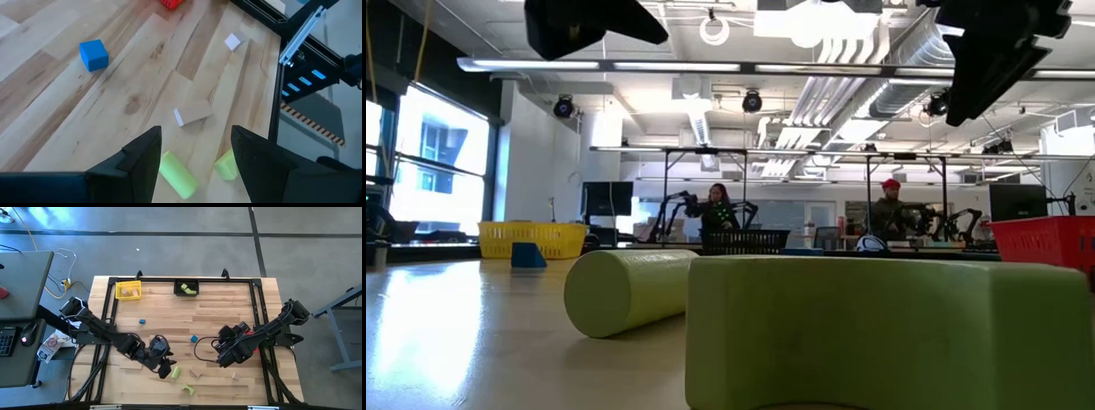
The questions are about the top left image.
How far is the tan bar at [191, 113] from the end effector fingertips (mm)? 188
How far am I from the green arch at [226, 165], measured at the fingertips (mm)? 183
For a student exercise: find the displacement, in the gripper frame, from the fingertips to the small tan cube at [231, 41]. Measure in mm. right by 99, up by 48, forward by 333
Which way, and how far, should the hand shift sideways to be centered on the light green cylinder at [176, 174] (mm)? left by 18
distance camera the light green cylinder at [176, 174]
Measure in mm. 242
